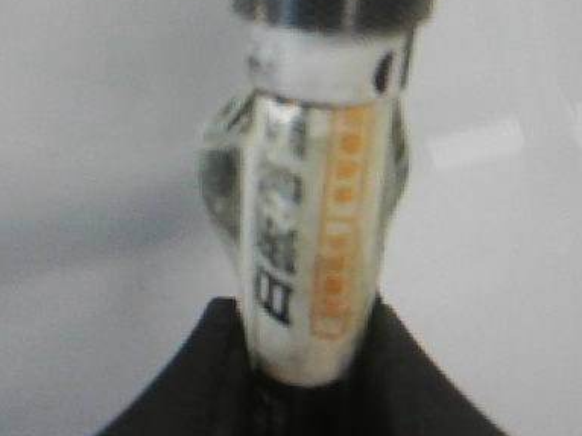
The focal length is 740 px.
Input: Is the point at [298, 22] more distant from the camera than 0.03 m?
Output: Yes
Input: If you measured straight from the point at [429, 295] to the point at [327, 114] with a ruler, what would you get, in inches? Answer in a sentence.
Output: The point at [429, 295] and the point at [327, 114] are 5.7 in apart.
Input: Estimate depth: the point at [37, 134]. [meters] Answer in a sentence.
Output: In camera coordinates, the point at [37, 134] has a depth of 0.161 m.
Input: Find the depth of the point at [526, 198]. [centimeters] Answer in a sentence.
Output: In this image, the depth of the point at [526, 198] is roughly 19.6 cm.
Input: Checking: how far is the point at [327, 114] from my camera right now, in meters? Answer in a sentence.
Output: Seen from the camera, the point at [327, 114] lies at a depth of 0.079 m.
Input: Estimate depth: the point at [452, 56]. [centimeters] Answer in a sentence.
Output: Along the camera's viewing axis, the point at [452, 56] is 16.5 cm out.
